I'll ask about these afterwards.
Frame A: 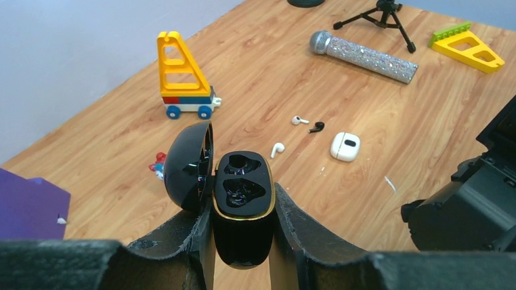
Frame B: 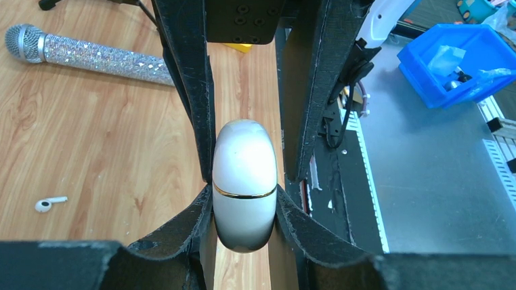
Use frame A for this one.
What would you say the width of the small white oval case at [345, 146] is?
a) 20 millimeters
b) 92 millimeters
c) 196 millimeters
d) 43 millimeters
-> d)
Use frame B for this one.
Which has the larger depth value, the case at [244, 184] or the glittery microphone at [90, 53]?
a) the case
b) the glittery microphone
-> b)
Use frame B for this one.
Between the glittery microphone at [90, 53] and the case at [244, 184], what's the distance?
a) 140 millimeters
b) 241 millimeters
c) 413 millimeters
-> c)
